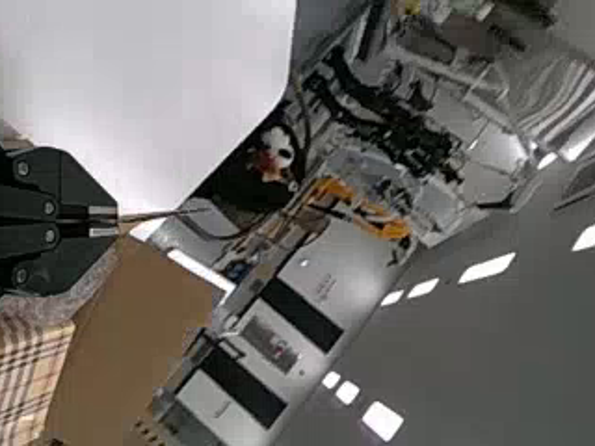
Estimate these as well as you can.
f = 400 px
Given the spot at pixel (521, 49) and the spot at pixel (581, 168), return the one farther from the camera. the spot at pixel (581, 168)
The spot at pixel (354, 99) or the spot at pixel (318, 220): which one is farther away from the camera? the spot at pixel (318, 220)
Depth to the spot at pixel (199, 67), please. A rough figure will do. 0.4 m
